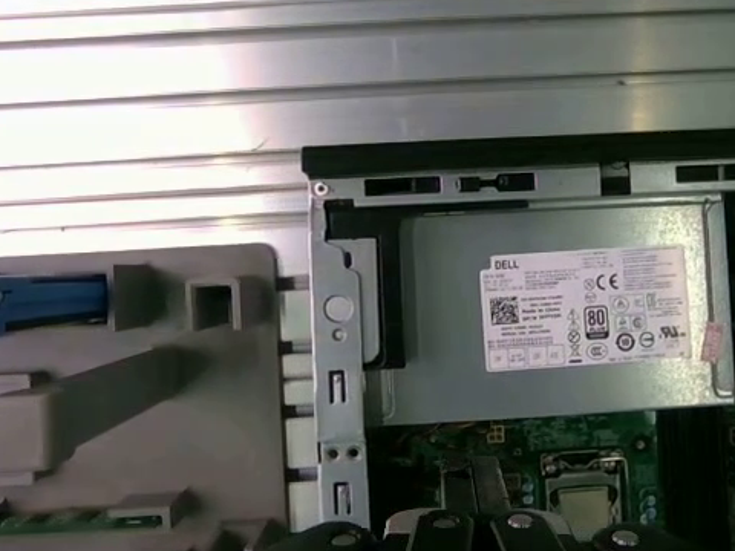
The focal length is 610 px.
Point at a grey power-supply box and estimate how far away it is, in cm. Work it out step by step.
Location: (558, 311)
Edges: (404, 319), (727, 298)
Size in the image = √((727 − 404)² + (319 − 298)²) = 324 px
Physical size ≈ 12.0 cm
Depth = focal length × physical size / size in the image = 610 × 12.0 / 324 = 22.6 cm
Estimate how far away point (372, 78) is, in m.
0.384
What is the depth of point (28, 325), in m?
0.272
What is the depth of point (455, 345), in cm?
22.2
